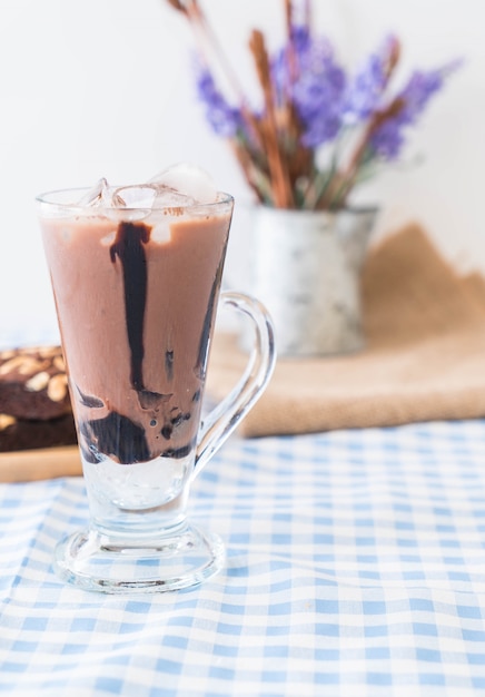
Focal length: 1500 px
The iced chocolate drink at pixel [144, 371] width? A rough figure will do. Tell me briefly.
Close to 8 cm.
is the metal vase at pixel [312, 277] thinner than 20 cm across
Yes
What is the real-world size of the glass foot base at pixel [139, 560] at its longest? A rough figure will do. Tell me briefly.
Best guess, 6 cm.
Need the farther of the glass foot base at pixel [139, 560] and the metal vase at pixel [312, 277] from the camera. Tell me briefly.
Probably the metal vase.
